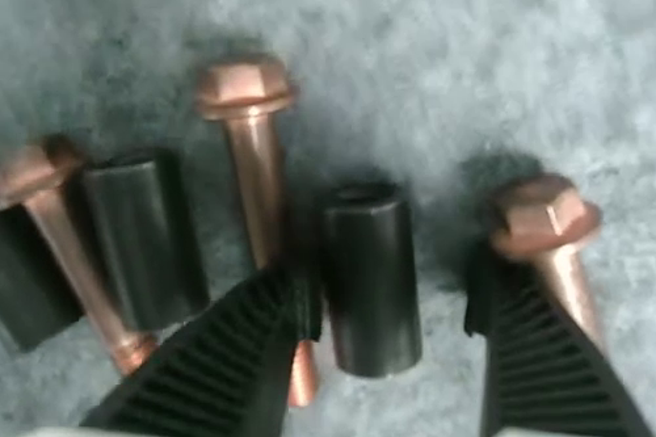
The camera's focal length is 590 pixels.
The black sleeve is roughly 0.7 inches across.
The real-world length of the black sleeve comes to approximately 1.4 inches.
